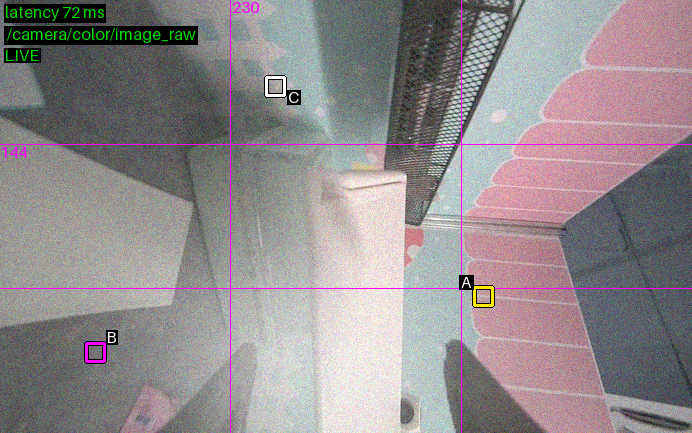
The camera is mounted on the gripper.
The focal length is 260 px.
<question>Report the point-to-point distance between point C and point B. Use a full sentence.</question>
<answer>The estimated distance from point B to point C is 438 millimeters.</answer>
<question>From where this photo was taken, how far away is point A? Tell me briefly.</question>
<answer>The depth of point A is 816 millimeters.</answer>
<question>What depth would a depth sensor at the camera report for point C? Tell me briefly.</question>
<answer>The depth at point C is 469 millimeters.</answer>
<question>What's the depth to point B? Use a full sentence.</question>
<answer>The distance between the lens and point B is 300 millimeters.</answer>
